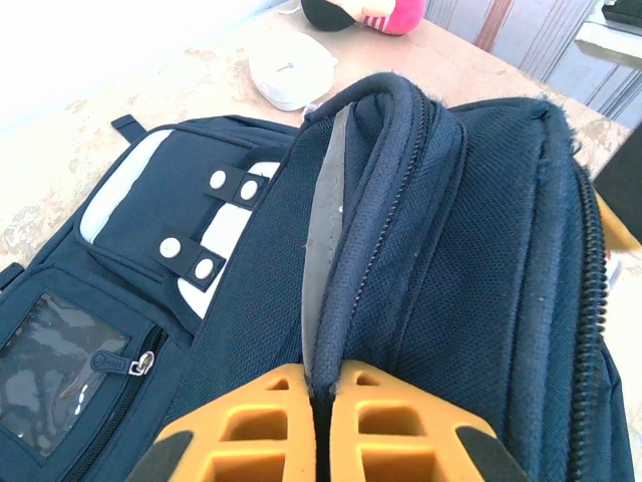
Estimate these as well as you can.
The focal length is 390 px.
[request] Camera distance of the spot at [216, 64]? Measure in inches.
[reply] approx. 21.2 inches
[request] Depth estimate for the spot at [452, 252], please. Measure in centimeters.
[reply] approx. 9.7 centimeters
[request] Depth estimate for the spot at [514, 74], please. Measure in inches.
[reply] approx. 22.7 inches
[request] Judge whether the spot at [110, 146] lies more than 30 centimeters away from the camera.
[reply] yes
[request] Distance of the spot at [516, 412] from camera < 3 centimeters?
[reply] no
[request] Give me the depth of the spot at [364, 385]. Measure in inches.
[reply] approx. 3.2 inches
